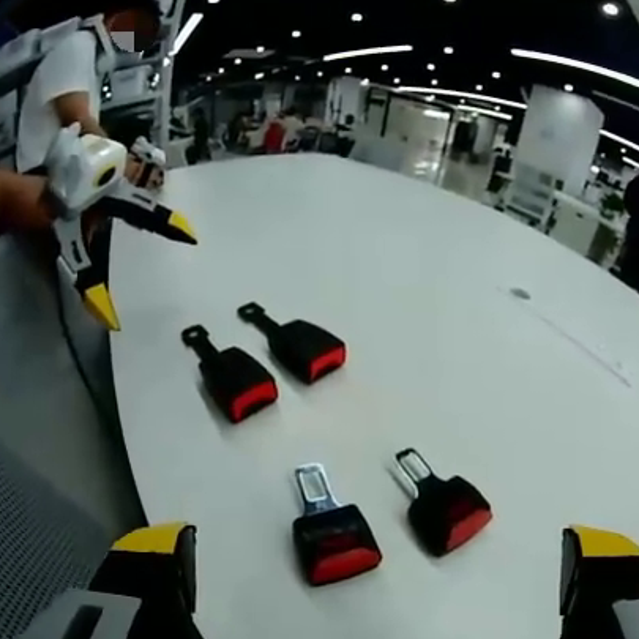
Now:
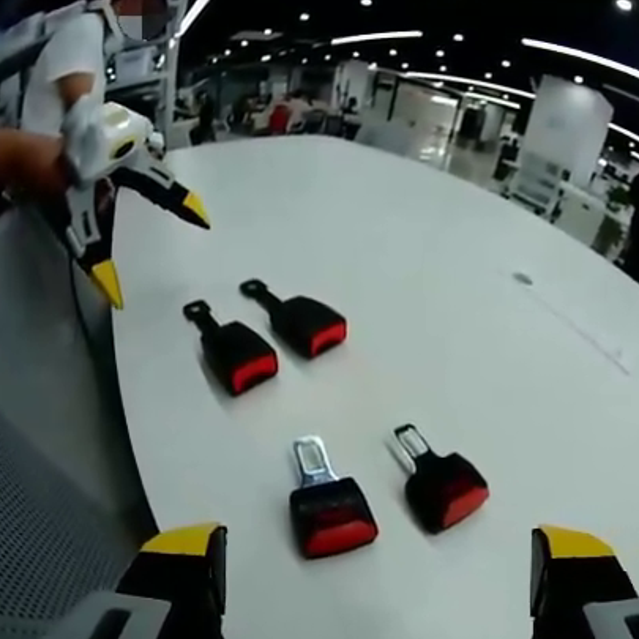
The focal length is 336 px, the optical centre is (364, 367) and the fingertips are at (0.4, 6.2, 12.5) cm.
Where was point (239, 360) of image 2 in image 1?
[238, 387]
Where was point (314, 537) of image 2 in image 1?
[319, 564]
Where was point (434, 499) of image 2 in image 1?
[437, 523]
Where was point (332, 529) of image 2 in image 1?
[336, 556]
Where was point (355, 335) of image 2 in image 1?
[354, 357]
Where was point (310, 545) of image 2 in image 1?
[314, 572]
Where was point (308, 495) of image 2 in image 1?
[311, 523]
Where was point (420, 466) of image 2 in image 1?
[423, 490]
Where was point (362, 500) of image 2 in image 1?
[365, 527]
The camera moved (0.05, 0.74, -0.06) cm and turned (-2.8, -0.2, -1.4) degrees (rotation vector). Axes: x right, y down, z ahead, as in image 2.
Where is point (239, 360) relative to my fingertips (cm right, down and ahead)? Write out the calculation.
Same point in image 1: (238, 387)
Lens distortion: small
Corrected for the turn = (238, 387) rotated by (2.8, 0.2, 1.4) degrees = (239, 367)
Parallax in y = 367 - 360 = 7 px, too small to triangulate
Estimated depth ~ 27.0 cm
Right of the camera ~ -10.6 cm
Down from the camera ~ -0.6 cm
From the fingertips = (right, down, depth) - fingertips = (-10.6, -0.6, 27.0) - (0.4, 6.2, 12.5) = (-11.0, -6.8, 14.5) cm
Would the fingertips close on that exact spot? no
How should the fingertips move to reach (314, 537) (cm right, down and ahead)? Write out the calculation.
Same point in image 1: (319, 564)
Lens distortion: too large to triangulate
Estimated depth ~ 18.8 cm
Right of the camera ~ -3.1 cm
Down from the camera ~ 10.5 cm
From the fingertips = (right, down, depth) - fingertips = (-3.1, 10.5, 18.8) - (0.4, 6.2, 12.5) = (-3.5, 4.3, 6.3) cm
Would the fingertips close on that exact spot? no
